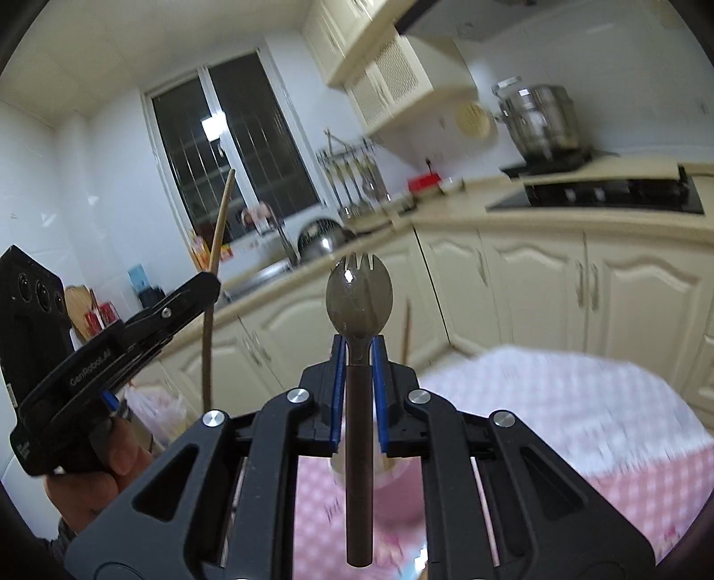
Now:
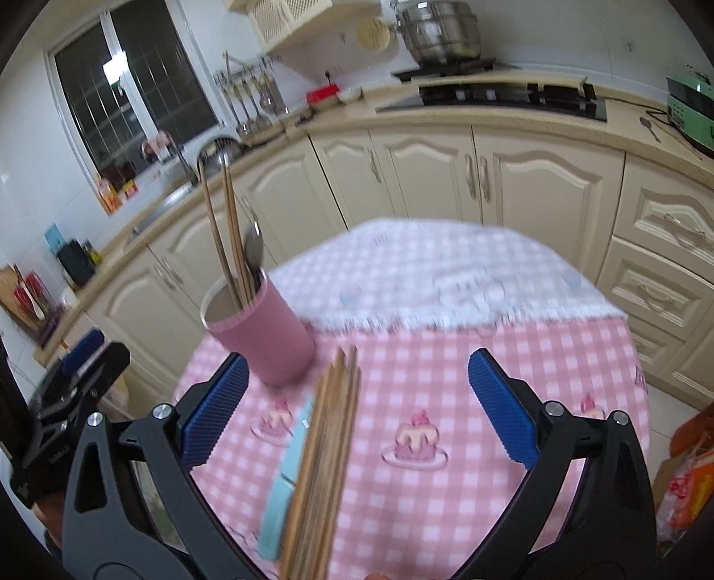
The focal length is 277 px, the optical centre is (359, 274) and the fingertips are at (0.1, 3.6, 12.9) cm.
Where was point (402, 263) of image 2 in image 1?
[532, 403]
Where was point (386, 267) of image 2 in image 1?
[517, 407]
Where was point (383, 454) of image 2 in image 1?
out of view
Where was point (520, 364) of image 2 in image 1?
[627, 506]
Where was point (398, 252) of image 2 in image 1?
[528, 390]
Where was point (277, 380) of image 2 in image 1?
[389, 518]
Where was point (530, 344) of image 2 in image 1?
[640, 487]
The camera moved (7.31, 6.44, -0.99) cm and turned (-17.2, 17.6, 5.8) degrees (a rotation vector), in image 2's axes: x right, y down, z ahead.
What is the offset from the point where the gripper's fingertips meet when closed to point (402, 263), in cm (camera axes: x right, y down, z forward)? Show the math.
In image 1: (532, 403)
Lens distortion: too large to triangulate
Estimated depth ≈ 36.0 cm
Right of the camera = (x - centre x) × depth / focal length = (402 - 359) × 36.0 / 277 = 5.6 cm
Down from the camera = (y - centre y) × depth / focal length = (263 - 274) × 36.0 / 277 = -1.4 cm
Offset = (right, down, depth) - fingertips = (5.6, -1.4, 36.0) - (0.1, 3.6, 12.9) = (5.5, -5.0, 23.1) cm
Between the fingers? no
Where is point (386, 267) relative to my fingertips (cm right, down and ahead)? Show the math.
In image 1: (517, 407)
Lens distortion: too large to triangulate
Estimated depth ≈ 36.4 cm
Right of the camera = (x - centre x) × depth / focal length = (386 - 359) × 36.4 / 277 = 3.5 cm
Down from the camera = (y - centre y) × depth / focal length = (267 - 274) × 36.4 / 277 = -0.9 cm
Offset = (right, down, depth) - fingertips = (3.5, -0.9, 36.4) - (0.1, 3.6, 12.9) = (3.4, -4.5, 23.5) cm
Between the fingers? no
